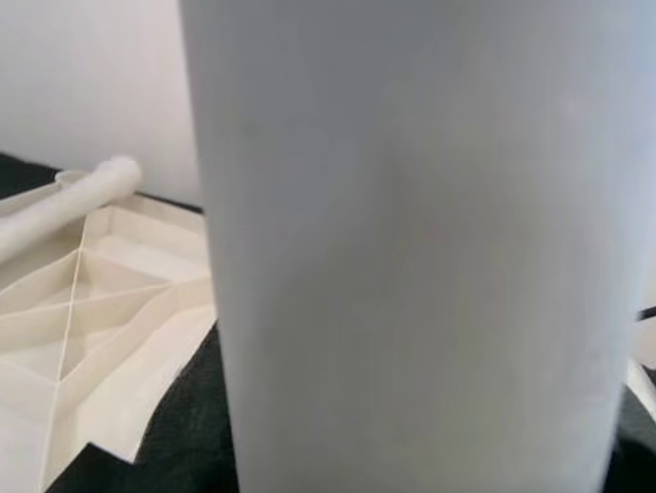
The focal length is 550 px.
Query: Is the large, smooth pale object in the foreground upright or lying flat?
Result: Upright.
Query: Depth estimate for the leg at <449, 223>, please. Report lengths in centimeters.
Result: 5
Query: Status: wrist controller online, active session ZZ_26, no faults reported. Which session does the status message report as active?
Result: The active session is ZZ_26.
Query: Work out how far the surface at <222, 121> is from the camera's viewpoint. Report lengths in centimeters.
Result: 6
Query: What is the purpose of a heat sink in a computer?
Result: A heat sink draws heat away from components such as the processor so that they do not overheat.
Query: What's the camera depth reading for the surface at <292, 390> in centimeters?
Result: 6
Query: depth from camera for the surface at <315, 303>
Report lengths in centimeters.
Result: 6
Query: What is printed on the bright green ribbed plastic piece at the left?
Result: The ribbed piece is cream, not green.
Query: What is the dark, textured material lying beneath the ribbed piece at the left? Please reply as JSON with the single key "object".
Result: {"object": "dark fabric"}
